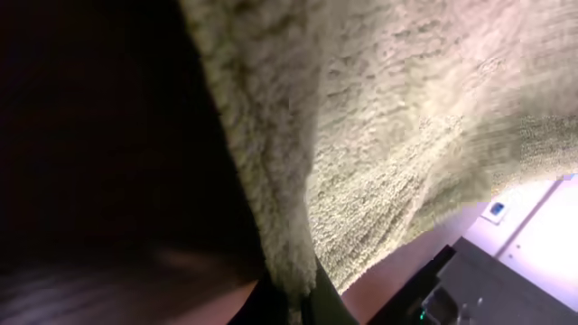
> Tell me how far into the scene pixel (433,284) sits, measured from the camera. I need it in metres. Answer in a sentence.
Judging by eye, pixel (433,284) is 0.43 meters from the camera.
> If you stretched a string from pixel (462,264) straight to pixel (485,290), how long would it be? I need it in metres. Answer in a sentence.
The estimated distance from pixel (485,290) to pixel (462,264) is 0.28 meters.
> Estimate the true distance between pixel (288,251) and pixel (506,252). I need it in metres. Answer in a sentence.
Between pixel (288,251) and pixel (506,252), the distance is 3.63 meters.
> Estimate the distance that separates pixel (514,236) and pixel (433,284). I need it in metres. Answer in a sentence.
A straight line from pixel (514,236) to pixel (433,284) would be 3.20 meters long.
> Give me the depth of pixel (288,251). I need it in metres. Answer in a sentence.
Seen from the camera, pixel (288,251) lies at a depth of 0.08 meters.
